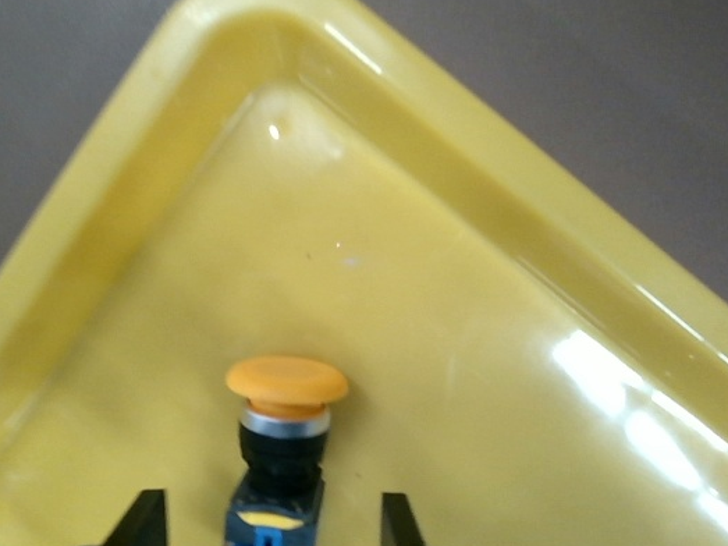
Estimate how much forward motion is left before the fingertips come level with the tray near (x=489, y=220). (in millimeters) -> ~18 millimeters
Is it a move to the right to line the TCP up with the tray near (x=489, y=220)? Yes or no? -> Yes
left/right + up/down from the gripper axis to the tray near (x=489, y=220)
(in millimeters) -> Right: 67 millimeters, up: 90 millimeters
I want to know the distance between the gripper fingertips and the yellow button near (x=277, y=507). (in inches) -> ~0.1 inches
